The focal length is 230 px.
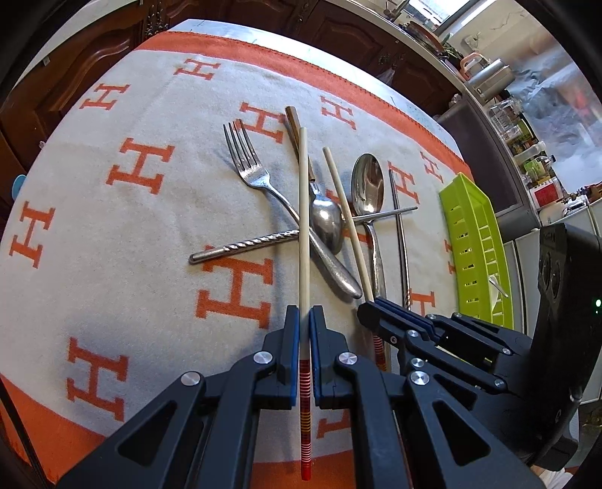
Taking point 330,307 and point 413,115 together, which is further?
point 413,115

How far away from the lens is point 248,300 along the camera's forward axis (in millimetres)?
139

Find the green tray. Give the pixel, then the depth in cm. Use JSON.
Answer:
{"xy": [474, 256], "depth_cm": 22.1}

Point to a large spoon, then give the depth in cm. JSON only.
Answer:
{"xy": [369, 187], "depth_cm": 19.0}

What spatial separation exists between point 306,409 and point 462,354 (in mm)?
109

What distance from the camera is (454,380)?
0.078 m

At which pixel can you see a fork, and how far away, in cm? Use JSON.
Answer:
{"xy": [260, 184], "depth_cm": 16.4}

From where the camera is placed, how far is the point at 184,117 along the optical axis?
155 millimetres

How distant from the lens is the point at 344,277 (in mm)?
162

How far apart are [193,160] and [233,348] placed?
0.440ft

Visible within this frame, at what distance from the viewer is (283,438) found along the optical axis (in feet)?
0.391

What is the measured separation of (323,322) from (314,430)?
0.094m

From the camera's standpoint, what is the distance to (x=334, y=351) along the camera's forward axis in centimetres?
8.7

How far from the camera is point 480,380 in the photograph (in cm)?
7.3

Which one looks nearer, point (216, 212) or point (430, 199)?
point (216, 212)

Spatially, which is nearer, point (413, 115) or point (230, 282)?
point (230, 282)

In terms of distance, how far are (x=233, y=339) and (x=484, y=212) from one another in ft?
1.347

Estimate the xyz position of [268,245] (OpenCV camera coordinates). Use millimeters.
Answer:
(-21, -7, 155)

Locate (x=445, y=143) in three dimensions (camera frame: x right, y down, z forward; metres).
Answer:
(0.327, -0.250, 0.397)

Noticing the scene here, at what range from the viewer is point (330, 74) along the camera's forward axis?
27.1 centimetres
